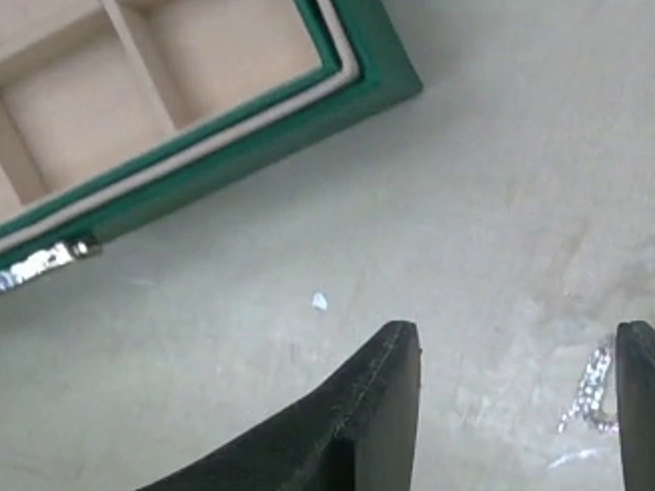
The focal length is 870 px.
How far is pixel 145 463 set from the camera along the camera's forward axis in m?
0.326

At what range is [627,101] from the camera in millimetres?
261

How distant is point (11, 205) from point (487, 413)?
157mm

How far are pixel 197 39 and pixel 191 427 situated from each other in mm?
137

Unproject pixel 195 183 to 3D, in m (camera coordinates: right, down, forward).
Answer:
(-0.035, -0.017, 0.258)

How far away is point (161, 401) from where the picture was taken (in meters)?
0.321

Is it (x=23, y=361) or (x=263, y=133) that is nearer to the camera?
(x=263, y=133)

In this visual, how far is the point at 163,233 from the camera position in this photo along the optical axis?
31.2 cm

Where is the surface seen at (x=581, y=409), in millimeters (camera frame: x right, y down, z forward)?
(84, 55, 278)

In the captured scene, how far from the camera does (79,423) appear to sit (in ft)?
1.085

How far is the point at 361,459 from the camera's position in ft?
0.311

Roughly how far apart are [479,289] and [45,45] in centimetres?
14.4

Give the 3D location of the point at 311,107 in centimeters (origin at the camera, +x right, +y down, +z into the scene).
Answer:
(-0.3, -3.6, 23.1)

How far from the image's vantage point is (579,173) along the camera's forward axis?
0.881 feet

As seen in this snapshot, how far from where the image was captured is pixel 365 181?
0.949 feet

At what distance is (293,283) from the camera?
0.988 feet

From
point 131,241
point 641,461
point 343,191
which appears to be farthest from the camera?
point 131,241

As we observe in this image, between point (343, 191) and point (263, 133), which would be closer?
point (263, 133)

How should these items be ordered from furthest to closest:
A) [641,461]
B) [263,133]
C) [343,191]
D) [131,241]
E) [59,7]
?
[131,241], [343,191], [59,7], [263,133], [641,461]

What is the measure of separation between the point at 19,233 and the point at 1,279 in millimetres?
18

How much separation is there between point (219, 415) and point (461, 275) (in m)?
0.099

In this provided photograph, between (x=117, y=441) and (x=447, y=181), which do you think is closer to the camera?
(x=447, y=181)

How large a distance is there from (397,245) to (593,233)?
2.54 inches
